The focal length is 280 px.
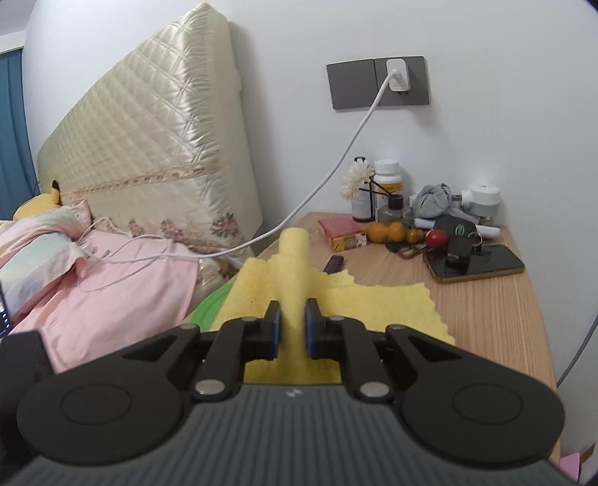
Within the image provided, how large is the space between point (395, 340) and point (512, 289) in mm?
286

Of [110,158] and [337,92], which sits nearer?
[337,92]

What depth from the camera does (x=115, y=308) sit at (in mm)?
369

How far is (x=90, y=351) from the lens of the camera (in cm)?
29.8

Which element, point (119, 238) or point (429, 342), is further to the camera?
point (119, 238)

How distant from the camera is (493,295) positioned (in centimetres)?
25.1

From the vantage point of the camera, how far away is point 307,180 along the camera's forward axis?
1.785ft

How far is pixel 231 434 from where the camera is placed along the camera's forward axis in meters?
0.041

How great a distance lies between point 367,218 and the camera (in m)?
0.473

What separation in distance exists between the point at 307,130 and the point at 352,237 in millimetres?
232

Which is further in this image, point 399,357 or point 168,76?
point 168,76

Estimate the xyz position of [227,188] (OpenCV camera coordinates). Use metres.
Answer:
(-0.120, -0.098, 0.511)

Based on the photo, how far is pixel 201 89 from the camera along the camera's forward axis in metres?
0.432

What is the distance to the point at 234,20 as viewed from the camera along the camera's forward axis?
1.439 ft

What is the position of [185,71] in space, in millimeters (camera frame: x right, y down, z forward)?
(-193, -310, 419)

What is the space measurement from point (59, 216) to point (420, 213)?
977 mm

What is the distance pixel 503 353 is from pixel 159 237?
0.690 meters

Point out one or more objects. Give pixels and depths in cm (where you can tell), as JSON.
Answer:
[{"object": "phone", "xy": [482, 263], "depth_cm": 29.5}, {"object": "folded yellow cloth", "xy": [295, 276], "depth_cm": 15.0}, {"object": "red box", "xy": [342, 230], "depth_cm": 41.5}, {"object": "white charger cable", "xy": [323, 184]}, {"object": "bed", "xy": [111, 269], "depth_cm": 48.9}]
